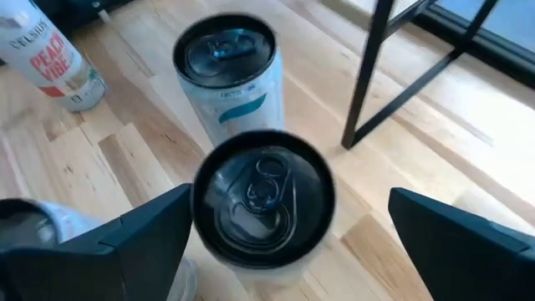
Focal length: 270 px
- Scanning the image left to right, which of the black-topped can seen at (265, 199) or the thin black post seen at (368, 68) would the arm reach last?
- The thin black post.
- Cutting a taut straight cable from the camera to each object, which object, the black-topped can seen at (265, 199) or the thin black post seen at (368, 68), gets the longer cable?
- The thin black post.
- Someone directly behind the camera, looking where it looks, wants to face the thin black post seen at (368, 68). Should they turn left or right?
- Right.
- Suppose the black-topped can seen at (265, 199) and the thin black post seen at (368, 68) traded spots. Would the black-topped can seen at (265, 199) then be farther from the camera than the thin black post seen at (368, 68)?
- Yes.
